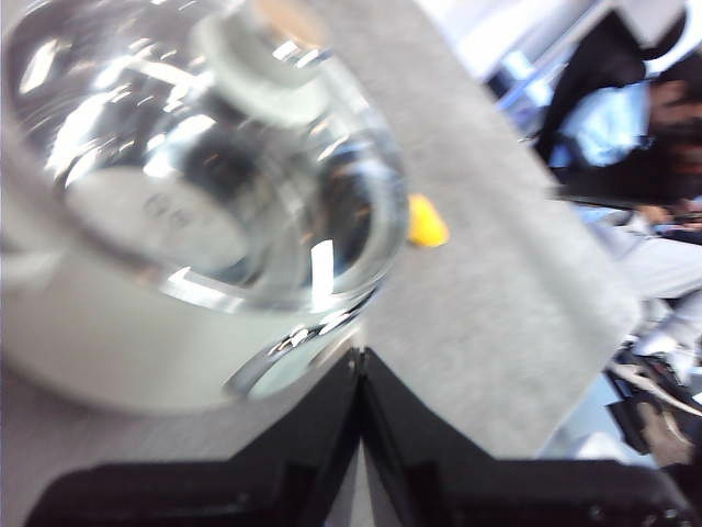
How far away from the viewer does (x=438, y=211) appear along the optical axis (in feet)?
2.077

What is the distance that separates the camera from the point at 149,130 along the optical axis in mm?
339

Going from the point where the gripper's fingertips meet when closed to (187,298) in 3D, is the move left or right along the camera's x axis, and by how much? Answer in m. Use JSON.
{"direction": "left", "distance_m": 0.068}

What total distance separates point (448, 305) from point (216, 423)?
0.290 m

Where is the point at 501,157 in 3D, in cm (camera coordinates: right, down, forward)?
(24.7, -18.5, 86.5)

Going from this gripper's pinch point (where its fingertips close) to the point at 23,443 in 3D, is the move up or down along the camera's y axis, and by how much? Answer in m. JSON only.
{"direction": "down", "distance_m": 0.065}

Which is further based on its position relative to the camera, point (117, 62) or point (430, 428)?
point (117, 62)

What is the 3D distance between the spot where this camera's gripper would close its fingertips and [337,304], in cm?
11.3

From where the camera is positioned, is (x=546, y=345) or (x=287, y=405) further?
(x=546, y=345)

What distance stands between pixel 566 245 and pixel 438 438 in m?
0.802

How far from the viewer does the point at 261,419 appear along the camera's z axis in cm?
33.8

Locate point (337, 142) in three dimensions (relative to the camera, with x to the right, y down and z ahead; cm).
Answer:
(-1.6, -8.8, 35.8)

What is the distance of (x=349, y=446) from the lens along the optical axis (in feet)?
0.357

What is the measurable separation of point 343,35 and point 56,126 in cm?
56.2

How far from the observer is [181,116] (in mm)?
347

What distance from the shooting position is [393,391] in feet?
0.340

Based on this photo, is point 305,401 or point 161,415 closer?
point 305,401

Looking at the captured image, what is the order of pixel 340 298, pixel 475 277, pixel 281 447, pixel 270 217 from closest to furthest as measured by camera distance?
pixel 281 447 → pixel 340 298 → pixel 270 217 → pixel 475 277

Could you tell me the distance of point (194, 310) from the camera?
203 mm

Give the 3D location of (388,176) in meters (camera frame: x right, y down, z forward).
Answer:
(0.020, -0.060, 0.338)

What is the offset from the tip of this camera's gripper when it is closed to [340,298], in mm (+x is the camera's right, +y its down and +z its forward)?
(-9, -10, 115)

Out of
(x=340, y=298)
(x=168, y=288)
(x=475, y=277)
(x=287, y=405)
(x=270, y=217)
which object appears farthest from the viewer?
(x=475, y=277)

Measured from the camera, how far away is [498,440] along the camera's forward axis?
1.526 ft

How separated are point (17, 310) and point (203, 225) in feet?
0.534

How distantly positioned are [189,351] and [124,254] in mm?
56

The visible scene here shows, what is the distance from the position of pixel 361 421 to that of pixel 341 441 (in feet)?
0.069

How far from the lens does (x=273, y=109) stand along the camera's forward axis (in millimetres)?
233
